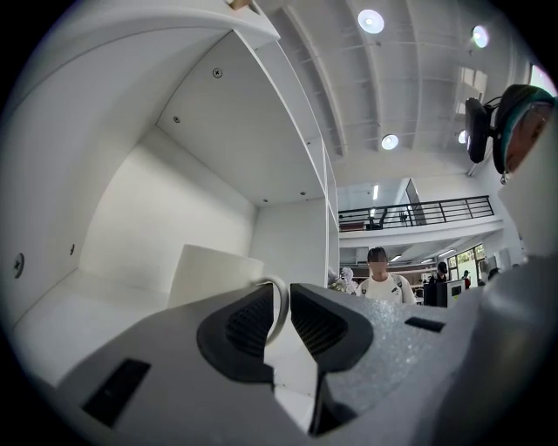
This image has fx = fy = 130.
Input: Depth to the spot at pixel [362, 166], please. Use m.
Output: Its depth is about 4.27 m.
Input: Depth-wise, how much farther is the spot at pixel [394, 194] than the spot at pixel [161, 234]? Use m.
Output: My estimate is 4.21 m.
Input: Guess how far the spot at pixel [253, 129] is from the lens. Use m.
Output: It's 0.20 m away.
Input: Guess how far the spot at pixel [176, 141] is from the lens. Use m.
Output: 0.22 m, roughly.
